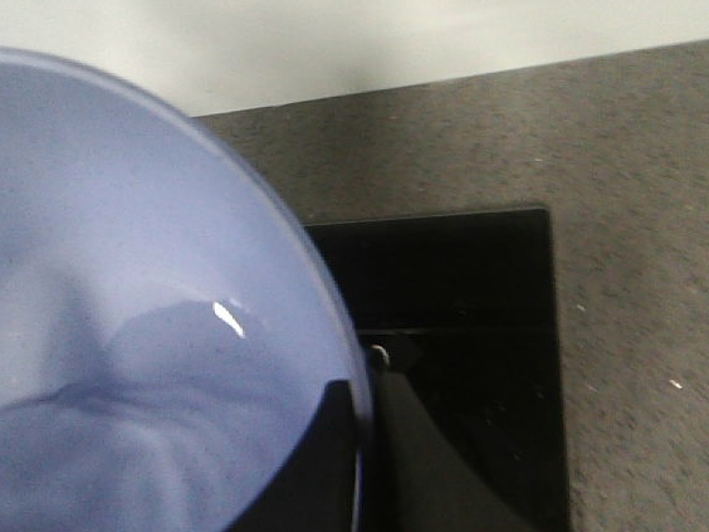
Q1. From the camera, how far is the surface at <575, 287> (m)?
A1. 0.358

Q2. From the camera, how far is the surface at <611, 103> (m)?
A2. 0.391

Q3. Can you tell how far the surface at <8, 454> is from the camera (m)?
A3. 0.170

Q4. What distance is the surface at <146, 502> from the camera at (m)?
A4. 0.155

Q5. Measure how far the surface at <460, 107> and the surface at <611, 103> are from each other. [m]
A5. 0.098

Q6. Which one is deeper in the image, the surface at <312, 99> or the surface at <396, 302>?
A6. surface at <312, 99>

